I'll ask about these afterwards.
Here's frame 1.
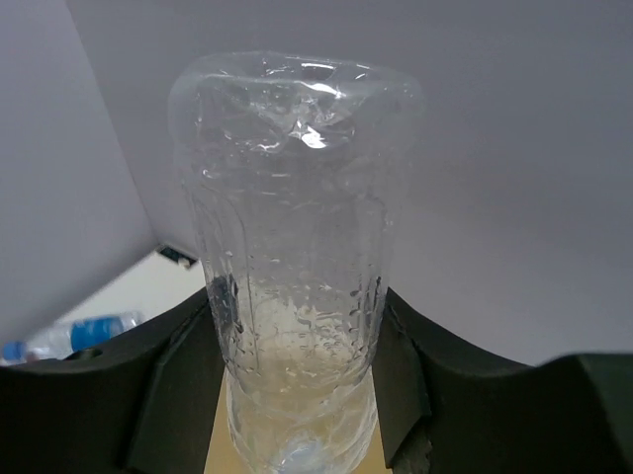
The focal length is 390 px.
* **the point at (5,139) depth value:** 62 centimeters.
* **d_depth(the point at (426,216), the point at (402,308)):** 36 centimeters.
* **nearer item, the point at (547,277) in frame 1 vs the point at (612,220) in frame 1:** The point at (612,220) in frame 1.
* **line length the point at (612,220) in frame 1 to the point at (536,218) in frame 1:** 6 centimeters.
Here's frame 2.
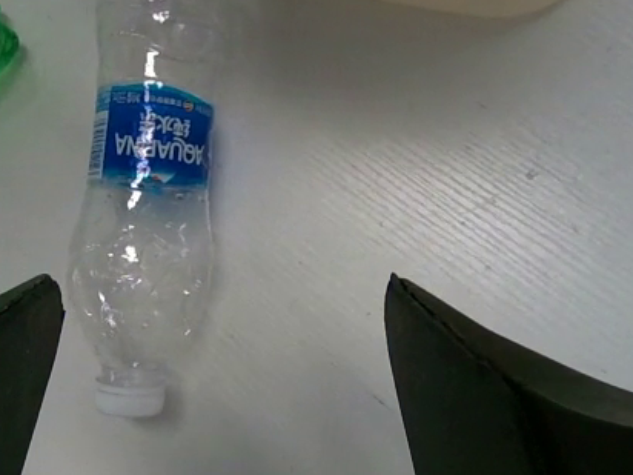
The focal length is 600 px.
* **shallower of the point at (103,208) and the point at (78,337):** The point at (103,208).
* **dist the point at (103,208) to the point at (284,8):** 14 centimeters.
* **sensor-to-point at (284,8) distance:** 31 centimeters.
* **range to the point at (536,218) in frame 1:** 40 centimeters.
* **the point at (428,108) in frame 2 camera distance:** 30 centimeters.
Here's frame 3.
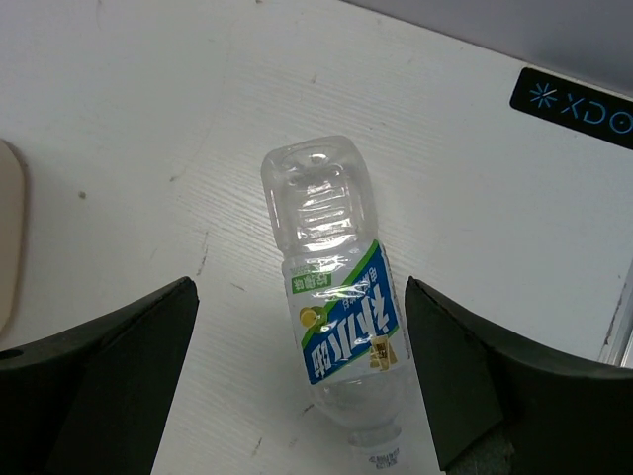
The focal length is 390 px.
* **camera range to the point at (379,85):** 29 centimeters.
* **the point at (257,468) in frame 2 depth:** 30 centimeters.
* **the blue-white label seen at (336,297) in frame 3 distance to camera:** 21 centimeters.
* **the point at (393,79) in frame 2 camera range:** 30 centimeters.
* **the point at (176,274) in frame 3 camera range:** 29 centimeters.
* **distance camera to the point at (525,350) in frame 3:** 8 centimeters.
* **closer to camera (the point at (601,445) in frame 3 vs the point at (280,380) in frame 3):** The point at (601,445) in frame 3.
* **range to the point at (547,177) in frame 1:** 37 centimeters.
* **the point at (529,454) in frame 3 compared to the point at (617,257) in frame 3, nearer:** The point at (529,454) in frame 3.
